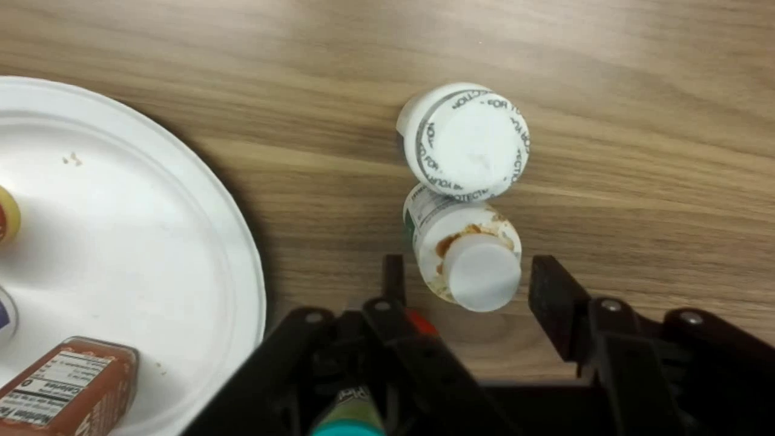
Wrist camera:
The span of the small cap from edge to edge is 2.8 cm.
From where the picture was taken, the small cap is about 15.7 cm away.
